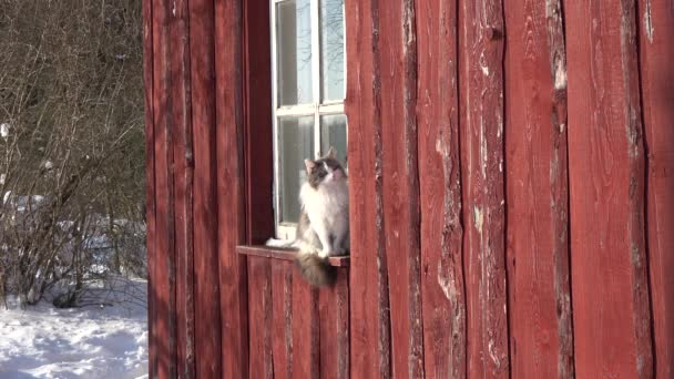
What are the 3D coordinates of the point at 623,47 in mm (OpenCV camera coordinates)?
(835, -415, 2498)

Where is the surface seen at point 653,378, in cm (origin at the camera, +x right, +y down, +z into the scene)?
(91, 54, 246)

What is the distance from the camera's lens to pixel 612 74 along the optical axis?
254 cm

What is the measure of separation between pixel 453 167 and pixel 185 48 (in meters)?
2.61

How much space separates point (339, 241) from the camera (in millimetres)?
4016

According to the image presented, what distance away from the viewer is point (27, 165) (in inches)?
426

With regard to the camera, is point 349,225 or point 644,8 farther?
point 349,225

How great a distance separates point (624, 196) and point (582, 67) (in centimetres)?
43

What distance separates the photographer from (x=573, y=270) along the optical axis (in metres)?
2.69

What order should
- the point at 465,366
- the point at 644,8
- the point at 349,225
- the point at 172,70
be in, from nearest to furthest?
1. the point at 644,8
2. the point at 465,366
3. the point at 349,225
4. the point at 172,70

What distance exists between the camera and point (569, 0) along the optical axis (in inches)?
106

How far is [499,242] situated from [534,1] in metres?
0.82

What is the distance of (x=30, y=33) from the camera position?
11.2 meters

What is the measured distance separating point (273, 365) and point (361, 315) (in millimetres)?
917

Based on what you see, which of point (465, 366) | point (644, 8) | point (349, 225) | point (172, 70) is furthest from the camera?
point (172, 70)

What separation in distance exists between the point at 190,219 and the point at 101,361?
12.1ft

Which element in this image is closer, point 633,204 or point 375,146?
point 633,204

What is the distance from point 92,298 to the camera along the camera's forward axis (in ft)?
37.0

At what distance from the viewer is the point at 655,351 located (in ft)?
7.98

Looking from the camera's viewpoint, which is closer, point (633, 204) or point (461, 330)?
point (633, 204)

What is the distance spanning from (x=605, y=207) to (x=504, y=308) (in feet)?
1.86

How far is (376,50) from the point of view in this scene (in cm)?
359

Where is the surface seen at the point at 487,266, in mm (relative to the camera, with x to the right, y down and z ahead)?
(527, 271, 3010)
